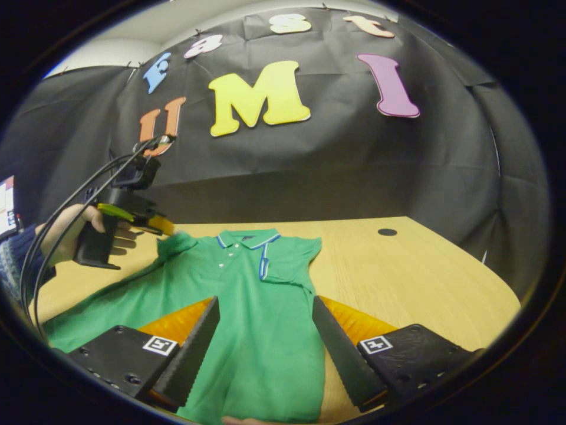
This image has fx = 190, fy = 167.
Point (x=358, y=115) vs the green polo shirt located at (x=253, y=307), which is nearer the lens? green polo shirt located at (x=253, y=307)
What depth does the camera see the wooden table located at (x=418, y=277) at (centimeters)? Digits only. 24.1
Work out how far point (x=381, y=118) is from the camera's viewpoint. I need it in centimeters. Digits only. 43.1
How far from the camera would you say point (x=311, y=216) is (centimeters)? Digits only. 58.5
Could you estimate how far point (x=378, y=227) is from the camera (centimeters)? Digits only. 48.4
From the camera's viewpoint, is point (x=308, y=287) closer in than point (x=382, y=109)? yes
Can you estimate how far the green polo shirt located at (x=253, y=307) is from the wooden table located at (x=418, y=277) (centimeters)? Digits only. 27.5
